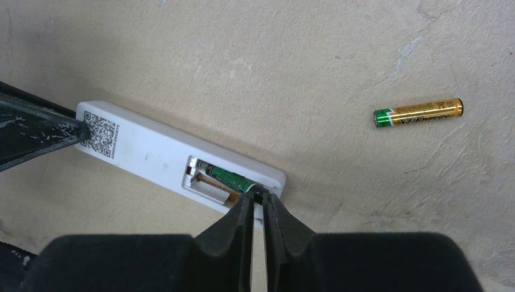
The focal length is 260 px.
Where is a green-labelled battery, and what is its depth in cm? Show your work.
Pixel: (233, 180)
Edge pixels: (199, 163), (249, 189)
Span in the image = √((249 - 199)² + (189 - 163)²) = 56 px
Actual span ≈ 3.6 cm
Depth = focal length · actual span / span in the image = 260 · 3.6 / 56 = 16.7 cm
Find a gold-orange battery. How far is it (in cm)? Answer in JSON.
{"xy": [442, 109], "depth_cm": 13.7}
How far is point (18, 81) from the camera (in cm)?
21.1
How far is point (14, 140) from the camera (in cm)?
15.2
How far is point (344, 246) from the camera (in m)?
0.034
